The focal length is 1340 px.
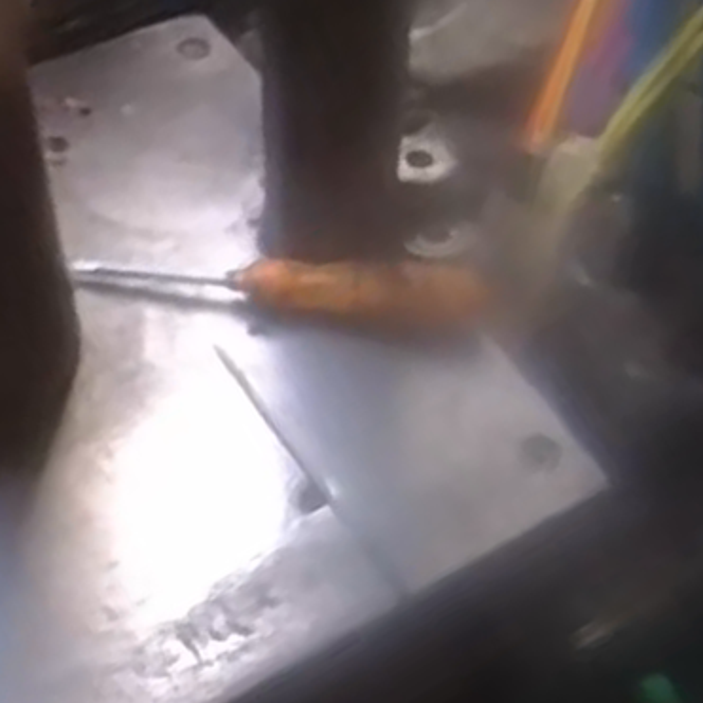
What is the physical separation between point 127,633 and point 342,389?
0.500ft

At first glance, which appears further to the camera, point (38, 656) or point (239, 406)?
point (239, 406)

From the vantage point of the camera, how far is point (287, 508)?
22.69 inches

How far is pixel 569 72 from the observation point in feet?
2.324

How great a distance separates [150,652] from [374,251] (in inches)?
8.34

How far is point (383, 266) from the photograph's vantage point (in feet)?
2.059

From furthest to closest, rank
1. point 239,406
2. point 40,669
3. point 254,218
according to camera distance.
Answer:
1. point 254,218
2. point 239,406
3. point 40,669

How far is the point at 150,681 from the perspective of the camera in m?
0.524

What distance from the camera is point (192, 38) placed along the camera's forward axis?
0.767m

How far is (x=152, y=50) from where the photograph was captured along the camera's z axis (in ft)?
2.491

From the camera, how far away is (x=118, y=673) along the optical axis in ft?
1.725

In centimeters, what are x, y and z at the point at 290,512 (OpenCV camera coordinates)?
(-2.6, 6.9, 57.6)

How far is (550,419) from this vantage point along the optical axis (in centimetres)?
60.1

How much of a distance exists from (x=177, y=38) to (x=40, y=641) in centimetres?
37.2

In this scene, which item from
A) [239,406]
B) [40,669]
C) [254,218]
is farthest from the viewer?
[254,218]

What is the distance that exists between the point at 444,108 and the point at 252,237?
21.0cm

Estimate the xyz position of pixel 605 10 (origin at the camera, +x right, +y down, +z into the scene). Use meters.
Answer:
(0.130, -0.174, 0.684)

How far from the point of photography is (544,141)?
2.277ft

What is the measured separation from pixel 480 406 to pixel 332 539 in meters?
0.095

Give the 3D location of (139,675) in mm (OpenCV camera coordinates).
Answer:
(-83, 127, 526)

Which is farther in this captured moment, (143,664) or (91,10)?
(91,10)

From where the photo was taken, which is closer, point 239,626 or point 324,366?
point 239,626

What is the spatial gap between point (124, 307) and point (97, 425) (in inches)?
2.64
